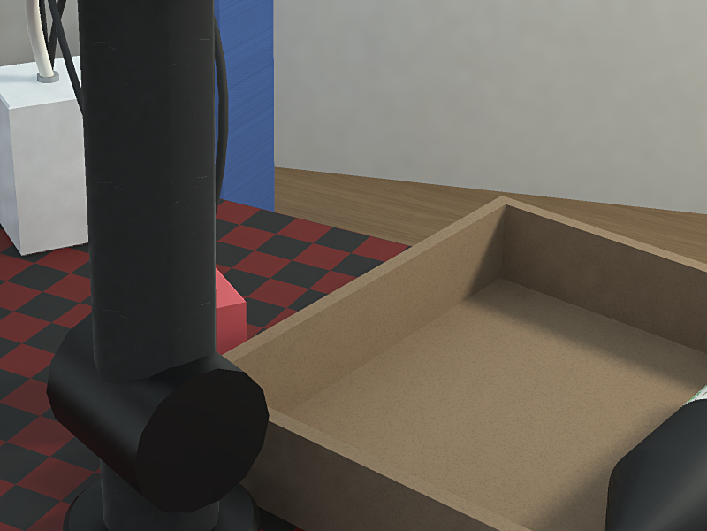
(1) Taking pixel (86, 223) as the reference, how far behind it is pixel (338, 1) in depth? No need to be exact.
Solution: 207 centimetres.
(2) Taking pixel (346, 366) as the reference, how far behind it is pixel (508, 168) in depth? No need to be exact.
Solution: 236 centimetres.
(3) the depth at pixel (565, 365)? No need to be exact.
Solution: 126 centimetres.
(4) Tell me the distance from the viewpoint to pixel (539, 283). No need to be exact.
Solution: 136 centimetres.
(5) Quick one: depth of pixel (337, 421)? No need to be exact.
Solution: 118 centimetres.
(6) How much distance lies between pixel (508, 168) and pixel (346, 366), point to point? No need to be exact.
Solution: 240 centimetres.
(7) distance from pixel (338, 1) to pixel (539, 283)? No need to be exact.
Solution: 223 centimetres.
